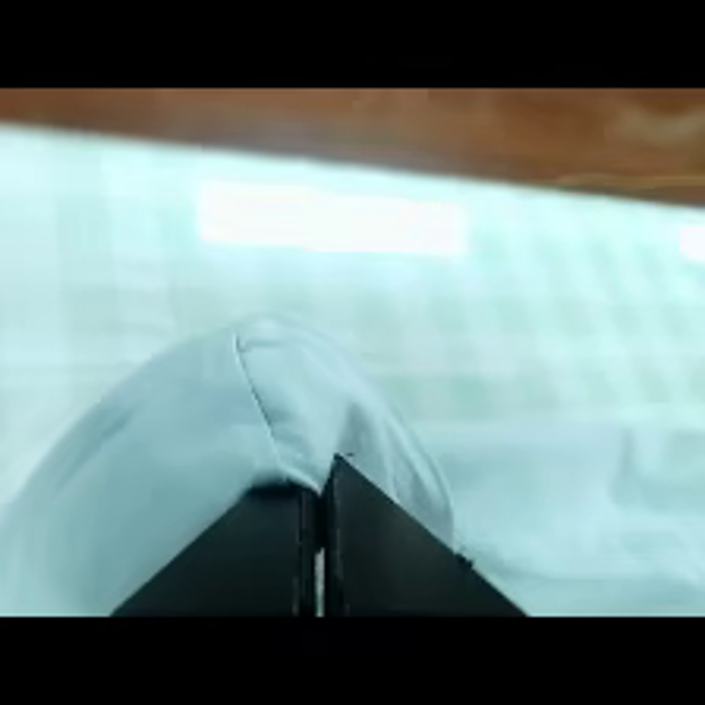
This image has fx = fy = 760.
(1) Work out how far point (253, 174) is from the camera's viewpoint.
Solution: 64.1 cm
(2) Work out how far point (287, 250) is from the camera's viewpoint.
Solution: 62.4 cm
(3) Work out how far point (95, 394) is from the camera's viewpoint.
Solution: 49.9 cm
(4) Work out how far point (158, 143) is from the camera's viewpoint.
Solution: 61.1 cm
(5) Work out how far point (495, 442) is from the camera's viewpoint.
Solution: 62.1 cm
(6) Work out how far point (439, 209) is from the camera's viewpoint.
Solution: 71.9 cm
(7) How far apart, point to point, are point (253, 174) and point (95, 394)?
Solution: 24.7 cm
